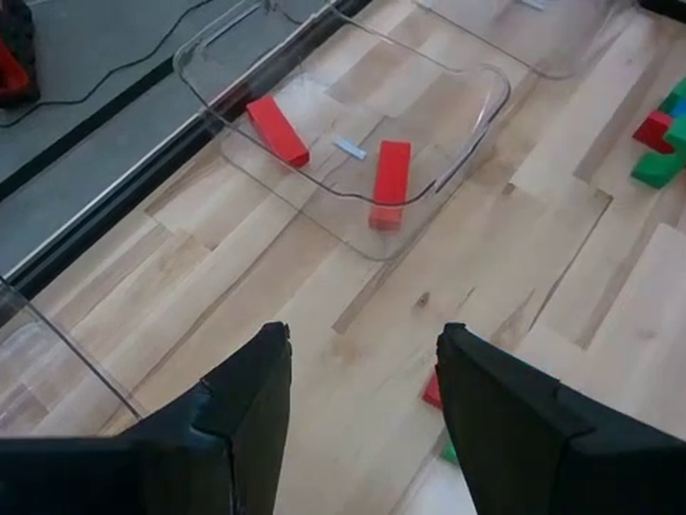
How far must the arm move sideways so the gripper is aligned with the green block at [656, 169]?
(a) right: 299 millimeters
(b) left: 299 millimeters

a

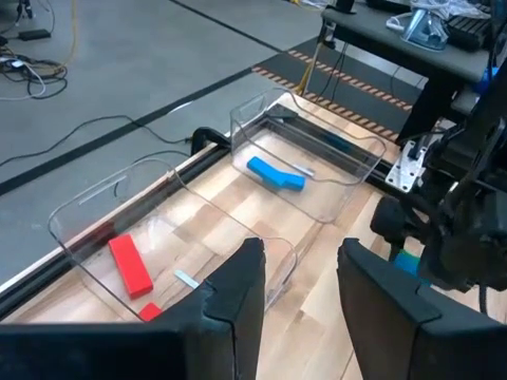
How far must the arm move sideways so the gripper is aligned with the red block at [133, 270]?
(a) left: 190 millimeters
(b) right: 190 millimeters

a

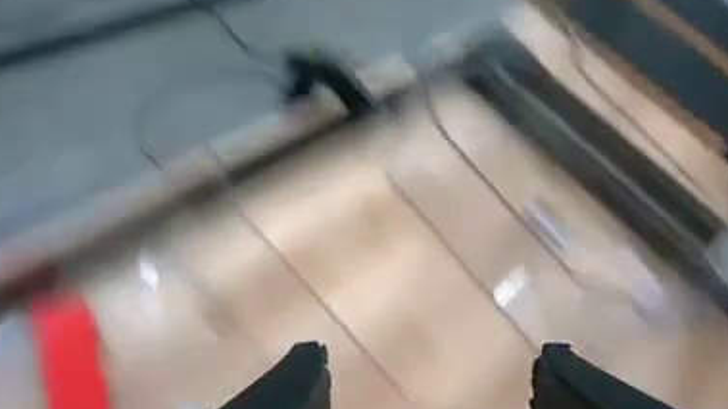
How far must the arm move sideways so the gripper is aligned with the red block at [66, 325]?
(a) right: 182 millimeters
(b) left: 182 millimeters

b

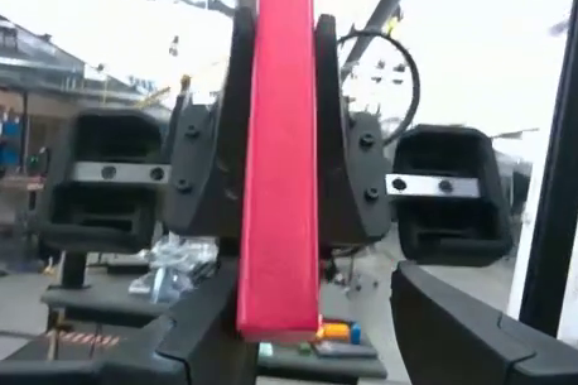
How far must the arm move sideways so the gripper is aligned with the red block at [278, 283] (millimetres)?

Left: 11 millimeters.

